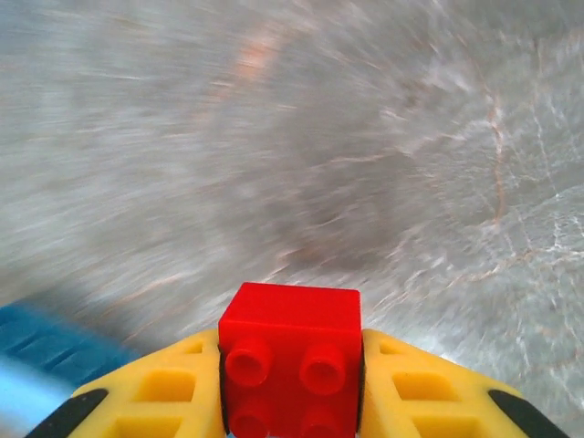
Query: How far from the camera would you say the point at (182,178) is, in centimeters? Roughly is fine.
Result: It's roughly 14cm from the lens.
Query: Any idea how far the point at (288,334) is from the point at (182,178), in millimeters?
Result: Roughly 84mm.
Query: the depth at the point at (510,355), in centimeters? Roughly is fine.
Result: Close to 13cm.
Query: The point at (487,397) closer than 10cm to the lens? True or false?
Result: true
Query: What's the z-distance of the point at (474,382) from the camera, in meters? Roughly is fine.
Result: About 0.07m.
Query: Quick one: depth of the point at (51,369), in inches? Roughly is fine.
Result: Maybe 5in.
